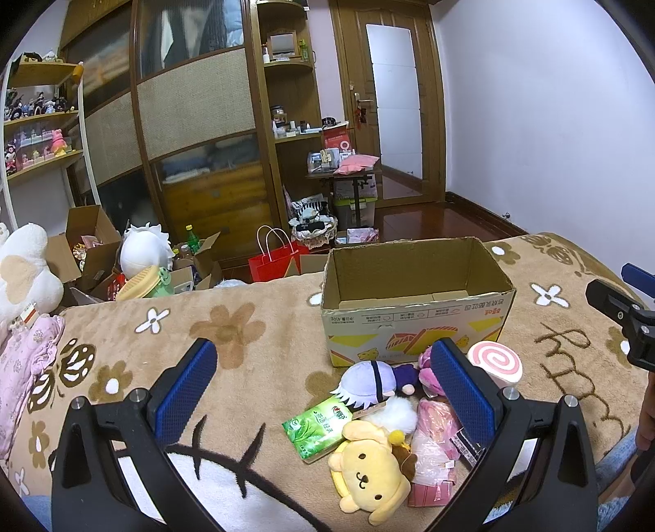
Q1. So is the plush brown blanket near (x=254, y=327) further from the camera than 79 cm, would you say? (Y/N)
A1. N

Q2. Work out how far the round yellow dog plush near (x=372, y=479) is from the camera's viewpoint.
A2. 16.7 cm from the camera.

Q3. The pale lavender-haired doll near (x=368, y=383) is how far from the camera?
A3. Estimated at 25.6 cm.

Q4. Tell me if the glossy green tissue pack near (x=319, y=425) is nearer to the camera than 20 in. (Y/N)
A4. Y

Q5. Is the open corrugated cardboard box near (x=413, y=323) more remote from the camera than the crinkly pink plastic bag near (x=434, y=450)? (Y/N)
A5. Y

